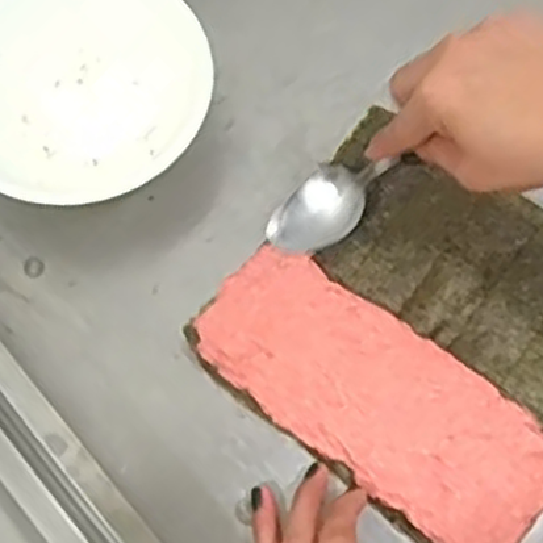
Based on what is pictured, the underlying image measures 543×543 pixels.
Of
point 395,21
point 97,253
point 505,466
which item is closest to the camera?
point 505,466

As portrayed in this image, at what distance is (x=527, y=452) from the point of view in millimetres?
464

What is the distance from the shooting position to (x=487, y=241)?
19.89 inches

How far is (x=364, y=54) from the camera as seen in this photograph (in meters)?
0.564

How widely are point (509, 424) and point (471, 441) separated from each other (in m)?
0.021

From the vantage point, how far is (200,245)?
0.518m

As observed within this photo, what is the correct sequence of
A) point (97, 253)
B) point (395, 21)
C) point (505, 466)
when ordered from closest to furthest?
point (505, 466)
point (97, 253)
point (395, 21)

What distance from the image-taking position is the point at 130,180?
0.506 metres

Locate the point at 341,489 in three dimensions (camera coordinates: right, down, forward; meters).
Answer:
(0.035, 0.110, 0.468)

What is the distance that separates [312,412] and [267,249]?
0.094 m

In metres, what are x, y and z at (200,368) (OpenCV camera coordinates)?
(-0.037, 0.051, 0.491)

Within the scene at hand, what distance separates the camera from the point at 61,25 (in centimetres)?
54.1

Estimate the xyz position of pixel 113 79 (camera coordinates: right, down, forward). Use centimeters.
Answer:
(-9.0, -10.9, 53.9)

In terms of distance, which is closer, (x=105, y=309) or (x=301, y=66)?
(x=105, y=309)

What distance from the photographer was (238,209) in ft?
1.722

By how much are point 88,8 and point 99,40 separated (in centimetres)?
1.9

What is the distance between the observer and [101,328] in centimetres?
50.1

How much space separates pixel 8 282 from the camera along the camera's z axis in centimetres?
50.9

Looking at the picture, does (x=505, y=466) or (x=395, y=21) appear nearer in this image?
(x=505, y=466)

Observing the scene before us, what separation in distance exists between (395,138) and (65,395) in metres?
0.214

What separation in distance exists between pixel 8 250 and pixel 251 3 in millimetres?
212

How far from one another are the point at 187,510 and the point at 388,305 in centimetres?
15.0

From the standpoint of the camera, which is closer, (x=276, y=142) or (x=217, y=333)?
(x=217, y=333)
